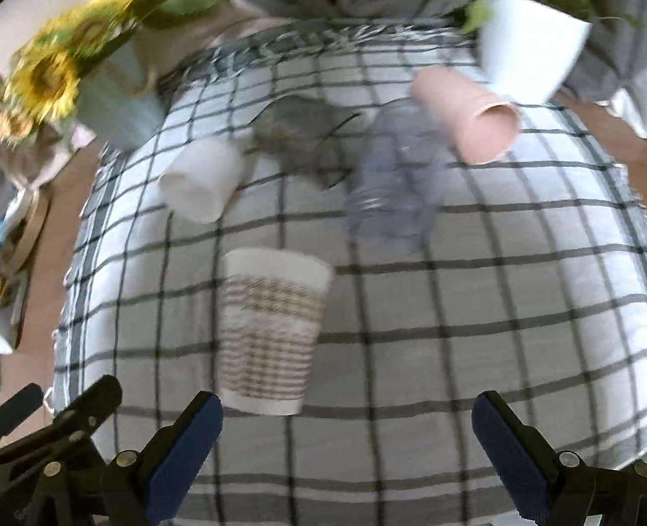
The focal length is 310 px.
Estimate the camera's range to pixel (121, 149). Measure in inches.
Around 15 in.

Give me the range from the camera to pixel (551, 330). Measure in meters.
It's 0.19 m away.

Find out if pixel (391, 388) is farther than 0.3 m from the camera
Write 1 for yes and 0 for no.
0

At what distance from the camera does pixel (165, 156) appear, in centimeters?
It's 36 cm away.

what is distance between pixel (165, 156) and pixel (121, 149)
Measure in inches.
Looks like 5 in.

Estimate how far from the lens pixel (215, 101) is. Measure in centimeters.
The depth is 39 cm.

